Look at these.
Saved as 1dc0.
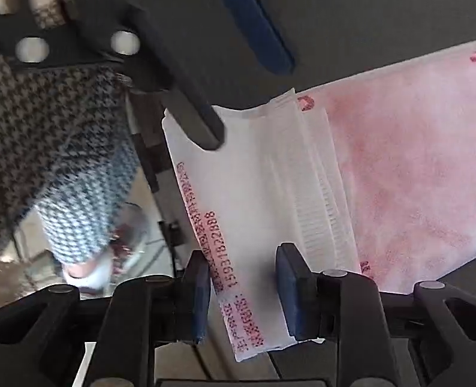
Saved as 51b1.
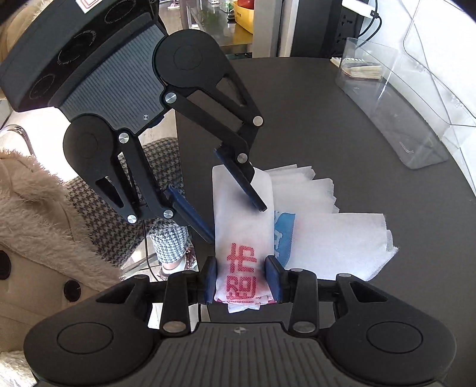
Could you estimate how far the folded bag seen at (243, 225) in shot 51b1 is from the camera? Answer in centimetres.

Close to 14.6 cm.

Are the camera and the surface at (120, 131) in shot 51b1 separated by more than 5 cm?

yes

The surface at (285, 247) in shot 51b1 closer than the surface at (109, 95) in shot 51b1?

no

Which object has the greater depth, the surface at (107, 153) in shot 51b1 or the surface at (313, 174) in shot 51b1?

Probably the surface at (313, 174) in shot 51b1.

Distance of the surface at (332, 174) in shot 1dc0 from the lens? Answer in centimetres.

Roughly 18.5 cm from the viewpoint.

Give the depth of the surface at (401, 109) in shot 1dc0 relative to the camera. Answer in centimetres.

19.9 cm, roughly.

